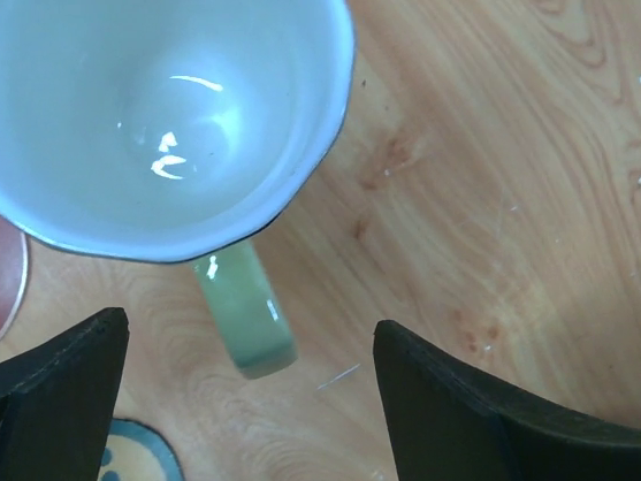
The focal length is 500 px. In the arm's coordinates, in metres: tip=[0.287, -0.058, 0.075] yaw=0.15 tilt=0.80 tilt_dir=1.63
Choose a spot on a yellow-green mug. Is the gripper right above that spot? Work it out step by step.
Yellow-green mug: at (136, 113)
Spot straight below the gripper: (249, 329)
Offset right in the picture ~ -0.041 m
Offset up in the picture ~ 0.073 m
Picture right, in the arm's axes = (cos(yaw), sin(yaw)) = (cos(0.15), sin(0.15)) = (0.989, 0.149)
Picture up, in the arm's axes = (-sin(yaw), cos(yaw)) = (-0.149, 0.989)
Move = offset right * picture right + offset up * picture up = -0.041 * (0.989, 0.149) + 0.073 * (-0.149, 0.989) = (-0.051, 0.066) m
New position = tip + move = (0.287, -0.058) + (-0.051, 0.066) = (0.236, 0.008) m
Length of the move = sqrt((-0.051)**2 + 0.066**2) = 0.083 m
Lined up (within 0.02 m)? 0.083 >= 0.02, so no
